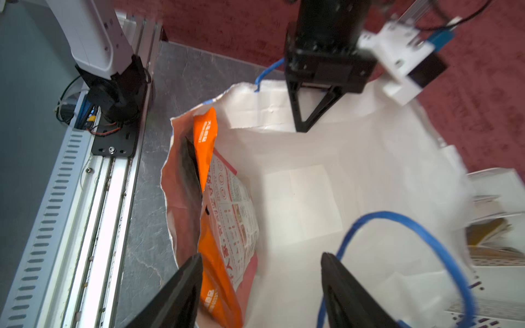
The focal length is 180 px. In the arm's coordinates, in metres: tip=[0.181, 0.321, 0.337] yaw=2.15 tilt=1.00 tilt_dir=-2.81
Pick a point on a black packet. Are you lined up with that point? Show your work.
Black packet: at (188, 167)
Spot straight below the gripper: (226, 265)
Error right in the image ≈ -0.048 m
Error up in the image ≈ 0.087 m
Image right, in the arm's axes = (cos(yaw), sin(yaw)) = (cos(2.15), sin(2.15)) = (-0.547, 0.837)
Image up, in the arm's axes = (-sin(yaw), cos(yaw)) = (-0.837, -0.547)
Move = error right × image right + error up × image up = -0.048 × (-0.547, 0.837) + 0.087 × (-0.837, -0.547) = (-0.047, -0.088) m
Goal = tip + move = (0.181, 0.321) + (-0.047, -0.088) = (0.134, 0.233) m
Length of the move = √((-0.047)² + (-0.088)²) = 0.100 m
Lined up (within 0.02 m)? 0.100 ≥ 0.02, so no
